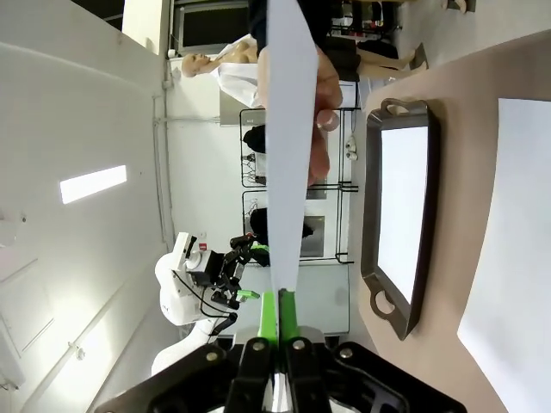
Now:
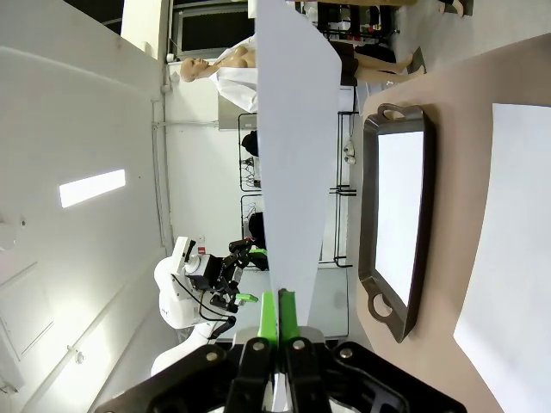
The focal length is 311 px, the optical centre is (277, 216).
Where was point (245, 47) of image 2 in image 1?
[247, 43]
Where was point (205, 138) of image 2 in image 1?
[206, 133]
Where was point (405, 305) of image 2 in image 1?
[408, 302]
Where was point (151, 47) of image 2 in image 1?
[153, 43]
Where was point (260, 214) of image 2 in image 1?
[263, 210]
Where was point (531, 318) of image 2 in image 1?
[537, 318]
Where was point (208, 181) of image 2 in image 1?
[210, 177]
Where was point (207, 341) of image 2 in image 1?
[208, 337]
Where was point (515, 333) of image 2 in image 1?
[520, 333]
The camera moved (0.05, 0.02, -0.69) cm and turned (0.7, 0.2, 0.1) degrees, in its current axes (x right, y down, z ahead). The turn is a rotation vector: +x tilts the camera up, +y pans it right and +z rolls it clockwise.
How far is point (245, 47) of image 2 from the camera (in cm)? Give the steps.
Same point in image 1: (247, 43)
Lens distortion: too large to triangulate
Depth by eye ≈ 189.1 cm
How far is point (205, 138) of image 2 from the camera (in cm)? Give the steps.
Same point in image 1: (206, 133)
Lens distortion: small
With the camera's turn undone = (206, 133) rotated by (-0.7, -0.2, -0.1) degrees = (205, 137)
Parallax in y = 137 − 138 = -1 px, too small to triangulate
Depth by eye ≈ 417.0 cm
